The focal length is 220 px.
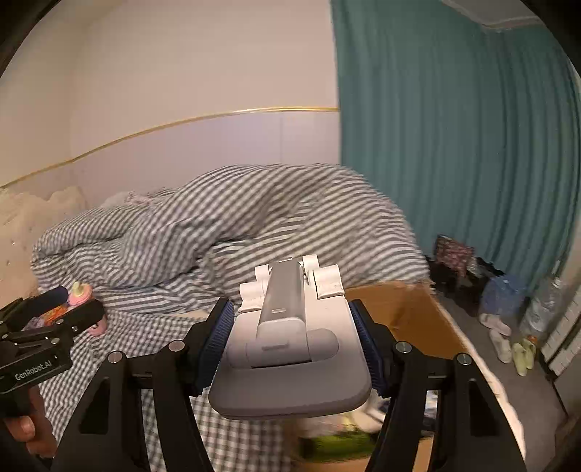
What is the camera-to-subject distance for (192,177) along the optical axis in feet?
4.060

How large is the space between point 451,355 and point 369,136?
4.301 feet

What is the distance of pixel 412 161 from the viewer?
1304 millimetres

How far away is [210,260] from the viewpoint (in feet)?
1.615

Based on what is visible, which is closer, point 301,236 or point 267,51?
point 301,236

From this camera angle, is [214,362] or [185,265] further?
[185,265]

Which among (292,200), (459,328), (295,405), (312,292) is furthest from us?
(459,328)

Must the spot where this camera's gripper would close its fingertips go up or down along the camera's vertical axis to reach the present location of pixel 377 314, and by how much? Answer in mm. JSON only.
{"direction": "down", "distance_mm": 104}

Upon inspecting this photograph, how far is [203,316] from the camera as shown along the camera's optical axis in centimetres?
53.2

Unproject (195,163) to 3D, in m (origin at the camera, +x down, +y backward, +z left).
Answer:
(-0.479, -1.202, 0.570)

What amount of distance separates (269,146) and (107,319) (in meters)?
1.140

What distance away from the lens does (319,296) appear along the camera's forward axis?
4.67 inches

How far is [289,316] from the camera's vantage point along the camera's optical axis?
0.091 m

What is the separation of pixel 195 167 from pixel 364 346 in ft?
4.514

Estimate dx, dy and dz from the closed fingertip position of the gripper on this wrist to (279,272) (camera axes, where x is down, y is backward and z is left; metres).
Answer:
(-0.019, -0.006, 0.008)

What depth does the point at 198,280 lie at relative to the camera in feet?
1.750

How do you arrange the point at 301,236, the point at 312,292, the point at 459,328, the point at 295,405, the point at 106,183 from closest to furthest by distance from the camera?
the point at 295,405, the point at 312,292, the point at 301,236, the point at 459,328, the point at 106,183

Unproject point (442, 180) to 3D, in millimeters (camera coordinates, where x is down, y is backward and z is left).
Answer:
(-479, -1374, -1150)

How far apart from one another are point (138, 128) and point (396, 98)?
1.674m

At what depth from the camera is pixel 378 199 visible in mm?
609

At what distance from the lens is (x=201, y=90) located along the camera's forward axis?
1011 millimetres

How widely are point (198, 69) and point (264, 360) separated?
1.481 metres

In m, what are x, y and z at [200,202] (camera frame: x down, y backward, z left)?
(-0.090, -0.455, 0.196)

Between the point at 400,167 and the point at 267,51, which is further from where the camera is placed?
the point at 400,167

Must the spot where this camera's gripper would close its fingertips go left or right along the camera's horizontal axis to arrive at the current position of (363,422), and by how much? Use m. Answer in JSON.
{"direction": "right", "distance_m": 0.098}

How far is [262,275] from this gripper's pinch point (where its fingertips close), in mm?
28

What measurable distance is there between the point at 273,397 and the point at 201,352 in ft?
0.103
